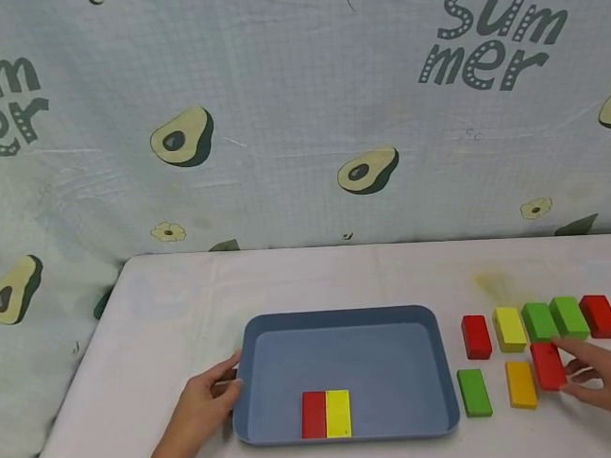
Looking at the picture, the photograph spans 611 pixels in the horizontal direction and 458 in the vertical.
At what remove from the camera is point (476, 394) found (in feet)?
1.88

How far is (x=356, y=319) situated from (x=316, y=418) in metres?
0.16

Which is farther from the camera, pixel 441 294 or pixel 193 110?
pixel 441 294

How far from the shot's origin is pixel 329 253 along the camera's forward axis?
794 mm

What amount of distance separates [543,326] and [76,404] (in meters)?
0.64

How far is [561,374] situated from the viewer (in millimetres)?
546

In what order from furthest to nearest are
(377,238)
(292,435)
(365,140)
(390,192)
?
(377,238), (390,192), (365,140), (292,435)

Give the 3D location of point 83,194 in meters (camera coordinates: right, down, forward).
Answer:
(-0.319, -0.057, 0.659)

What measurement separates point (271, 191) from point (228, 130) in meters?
0.13

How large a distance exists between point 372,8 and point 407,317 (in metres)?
0.46

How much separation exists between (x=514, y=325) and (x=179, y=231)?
535 mm

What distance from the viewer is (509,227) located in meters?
0.77

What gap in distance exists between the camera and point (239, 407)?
610mm

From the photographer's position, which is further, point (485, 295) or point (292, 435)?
point (485, 295)

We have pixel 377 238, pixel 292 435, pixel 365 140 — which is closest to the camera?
pixel 292 435

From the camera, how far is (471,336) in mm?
624

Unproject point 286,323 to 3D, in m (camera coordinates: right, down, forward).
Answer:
(-0.027, 0.152, 0.671)

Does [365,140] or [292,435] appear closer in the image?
[292,435]

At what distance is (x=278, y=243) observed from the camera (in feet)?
2.60

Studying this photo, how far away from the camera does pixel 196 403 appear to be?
52.9cm

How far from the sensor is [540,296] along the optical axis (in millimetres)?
656

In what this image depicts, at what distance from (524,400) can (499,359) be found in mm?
59

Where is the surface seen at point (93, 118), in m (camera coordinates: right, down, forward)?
(-0.268, -0.156, 0.573)
